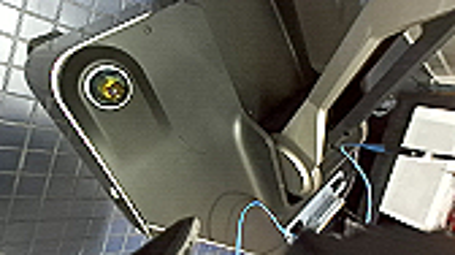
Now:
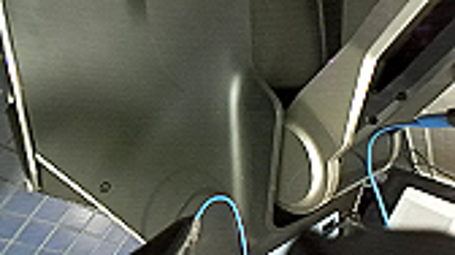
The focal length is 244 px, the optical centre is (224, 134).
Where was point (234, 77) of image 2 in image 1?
[234, 127]
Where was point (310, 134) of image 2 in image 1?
[295, 153]
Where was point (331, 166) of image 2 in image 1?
[313, 173]
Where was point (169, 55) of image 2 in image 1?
[191, 138]
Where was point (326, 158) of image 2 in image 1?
[309, 169]
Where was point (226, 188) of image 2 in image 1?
[252, 195]
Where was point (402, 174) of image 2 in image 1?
[411, 97]
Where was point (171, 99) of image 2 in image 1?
[201, 161]
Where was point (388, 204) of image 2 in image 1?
[403, 127]
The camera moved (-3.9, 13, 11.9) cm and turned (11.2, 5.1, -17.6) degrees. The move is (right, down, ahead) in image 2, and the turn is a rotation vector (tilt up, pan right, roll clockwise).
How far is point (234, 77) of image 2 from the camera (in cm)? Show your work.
Match in image 1: (234, 127)
Lens distortion: small
With the camera's turn undone = (234, 127) rotated by (-11.2, -5.1, 17.6) degrees = (207, 174)
Shift in y = 174 - 77 = 97 px
Pixels from centre = 174 - 134 = 40 px
Depth = (focal length × move down - pixels from centre × move ahead) / shift = (244 × 13 - 40 × 11.9) / 97 = (3172 - 476) / 97 = 2696 / 97 = 27.8 cm
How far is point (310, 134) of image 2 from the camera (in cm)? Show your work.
Match in image 1: (295, 153)
Lens distortion: small
With the camera's turn undone = (295, 153) rotated by (-11.2, -5.1, 17.6) degrees = (258, 219)
Shift in y = 219 - 134 = 85 px
Pixels from centre = 219 - 134 = 85 px
Depth = (focal length × move down - pixels from centre × move ahead) / shift = (244 × 13 - 85 × 11.9) / 85 = (3172 - 1011.5) / 85 = 2160.5 / 85 = 25.4 cm
